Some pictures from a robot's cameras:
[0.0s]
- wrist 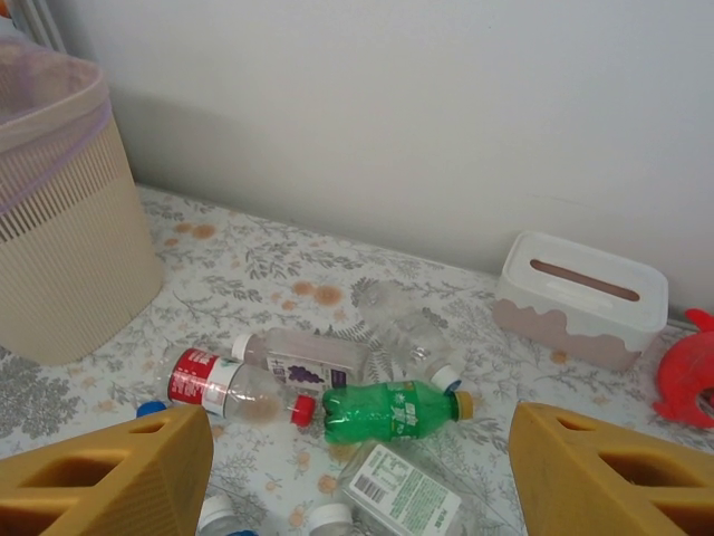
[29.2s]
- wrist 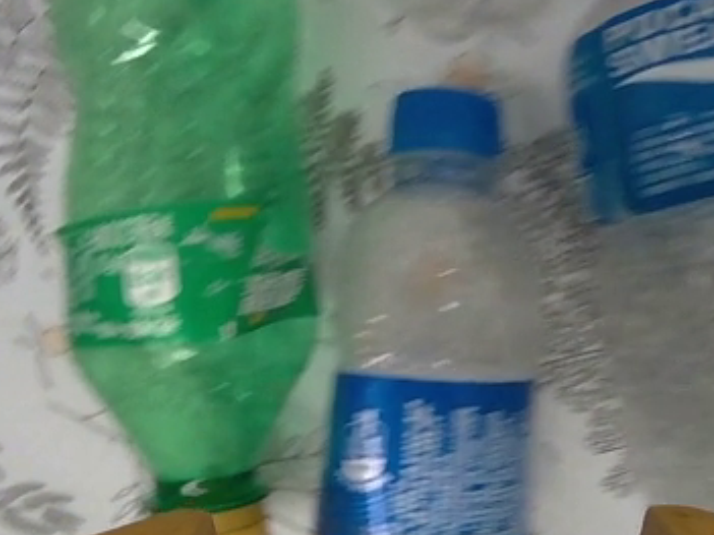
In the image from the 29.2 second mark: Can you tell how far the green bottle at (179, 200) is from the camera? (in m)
About 0.185 m
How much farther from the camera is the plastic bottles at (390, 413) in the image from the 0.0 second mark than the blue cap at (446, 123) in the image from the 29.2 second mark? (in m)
0.242 m
